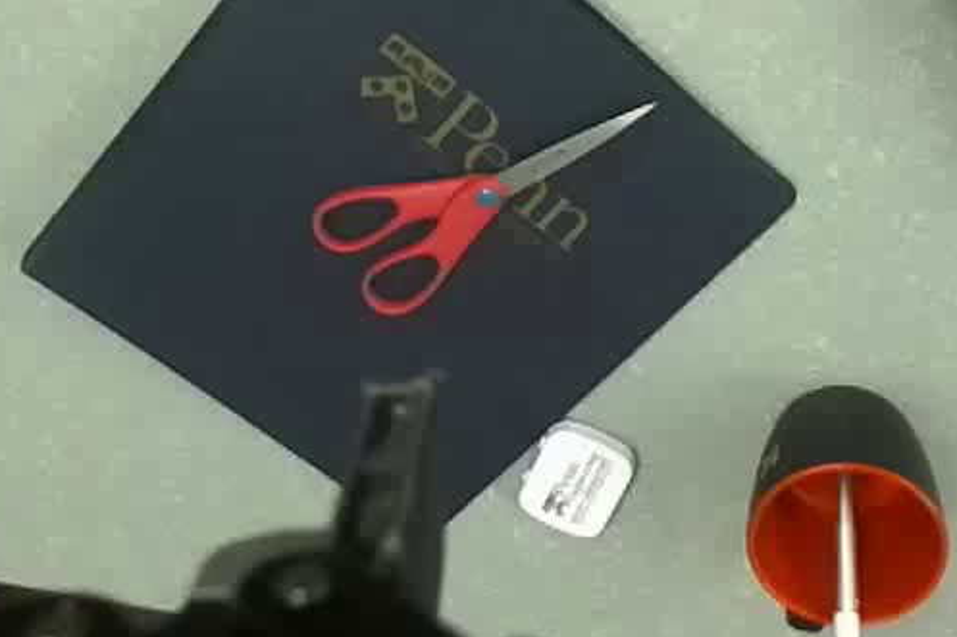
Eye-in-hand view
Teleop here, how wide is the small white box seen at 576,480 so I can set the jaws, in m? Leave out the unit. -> 0.053
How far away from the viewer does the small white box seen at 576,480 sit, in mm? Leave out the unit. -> 738
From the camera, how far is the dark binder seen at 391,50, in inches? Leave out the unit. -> 25.3
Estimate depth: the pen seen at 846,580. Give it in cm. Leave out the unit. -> 65.3
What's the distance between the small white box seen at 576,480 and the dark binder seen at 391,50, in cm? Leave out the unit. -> 24.6
